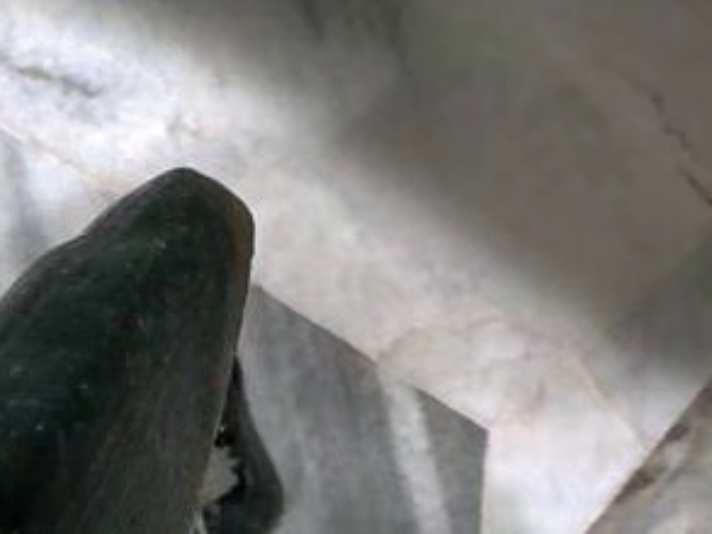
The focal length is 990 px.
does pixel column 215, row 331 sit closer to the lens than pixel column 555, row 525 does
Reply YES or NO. YES.
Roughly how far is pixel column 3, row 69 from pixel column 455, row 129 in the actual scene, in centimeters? Approximately 28.2 centimeters.
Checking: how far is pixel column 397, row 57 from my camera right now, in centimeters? Approximately 63.1 centimeters.
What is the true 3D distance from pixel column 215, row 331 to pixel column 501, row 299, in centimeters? Approximately 56.4 centimeters.
